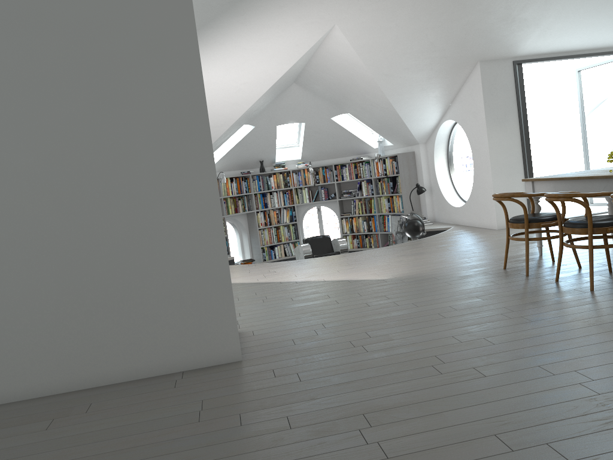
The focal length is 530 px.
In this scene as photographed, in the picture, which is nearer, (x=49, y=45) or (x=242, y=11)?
(x=49, y=45)

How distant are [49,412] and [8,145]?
1515mm

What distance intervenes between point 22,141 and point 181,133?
895 mm

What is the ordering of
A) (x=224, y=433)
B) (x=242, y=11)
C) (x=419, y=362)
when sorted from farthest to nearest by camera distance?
1. (x=242, y=11)
2. (x=419, y=362)
3. (x=224, y=433)

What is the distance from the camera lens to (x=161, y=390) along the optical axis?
9.81 ft

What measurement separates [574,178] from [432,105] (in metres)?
4.21

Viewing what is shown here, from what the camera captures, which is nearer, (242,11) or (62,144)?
(62,144)

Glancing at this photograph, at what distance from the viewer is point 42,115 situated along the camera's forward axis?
3.07 meters

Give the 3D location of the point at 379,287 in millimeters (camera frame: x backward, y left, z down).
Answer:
(-4903, -678, 681)

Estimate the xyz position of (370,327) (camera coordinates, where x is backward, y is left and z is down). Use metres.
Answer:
(-3.67, -0.45, 0.79)

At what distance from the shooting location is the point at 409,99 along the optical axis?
828 centimetres

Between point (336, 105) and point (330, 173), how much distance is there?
2.02m

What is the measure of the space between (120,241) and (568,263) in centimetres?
396

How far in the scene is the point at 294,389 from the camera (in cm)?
276

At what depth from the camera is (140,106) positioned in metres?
3.16

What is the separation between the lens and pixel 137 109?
3.16 m

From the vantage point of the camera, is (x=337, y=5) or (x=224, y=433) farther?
(x=337, y=5)

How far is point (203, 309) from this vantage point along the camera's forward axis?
3.27m

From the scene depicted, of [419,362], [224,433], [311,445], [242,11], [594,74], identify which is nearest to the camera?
[311,445]

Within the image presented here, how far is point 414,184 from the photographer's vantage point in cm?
1018

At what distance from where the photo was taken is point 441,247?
6.83m

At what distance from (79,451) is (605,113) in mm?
28793

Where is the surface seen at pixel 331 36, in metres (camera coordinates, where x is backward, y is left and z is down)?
(-6.72, -0.32, -2.25)
